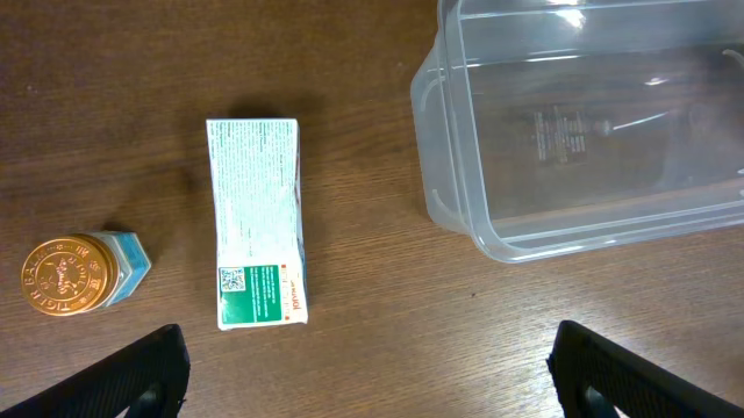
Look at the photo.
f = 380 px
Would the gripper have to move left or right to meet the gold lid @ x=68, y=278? Going by the photo, left.
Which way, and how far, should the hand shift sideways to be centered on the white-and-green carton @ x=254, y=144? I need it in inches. 2.6 inches left or so.
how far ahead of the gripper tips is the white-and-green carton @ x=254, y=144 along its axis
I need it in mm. 137 millimeters ahead.
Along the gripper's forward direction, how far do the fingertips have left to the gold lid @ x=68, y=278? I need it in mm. Around 75 millimeters to go.
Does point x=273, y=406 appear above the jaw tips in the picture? No.
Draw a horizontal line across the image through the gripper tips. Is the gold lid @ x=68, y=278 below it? No.
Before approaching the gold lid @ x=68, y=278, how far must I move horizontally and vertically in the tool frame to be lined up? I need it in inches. It's 5.7 inches left and 1.4 inches down.
